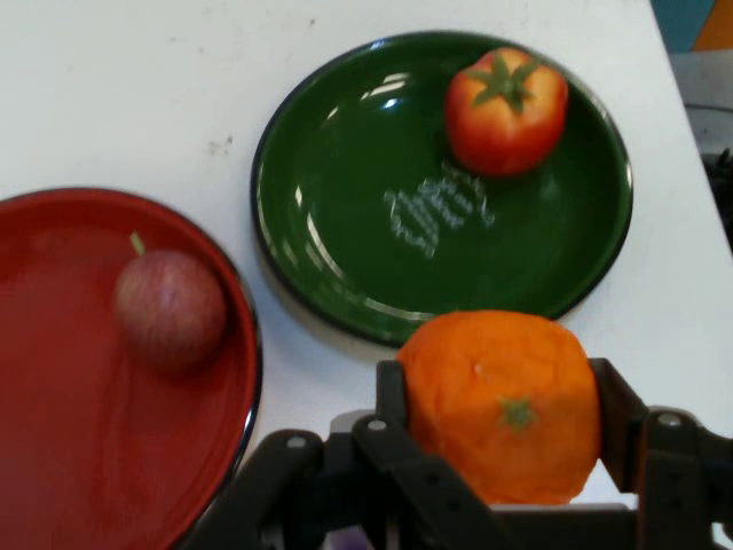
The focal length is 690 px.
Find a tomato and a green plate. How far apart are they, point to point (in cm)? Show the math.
Tomato: at (505, 102), depth ≈ 39.3 cm
Green plate: at (380, 235), depth ≈ 43.3 cm
Difference across the image ≈ 10.1 cm
Depth difference = 43.3 - 39.3 = 4.0 cm
Straight-line distance = √(difference across the image² + depth difference²) = √(10.1² + 4.0²) = 10.9 cm
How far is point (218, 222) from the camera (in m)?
0.45
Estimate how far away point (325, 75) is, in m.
0.45
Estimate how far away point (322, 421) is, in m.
0.39
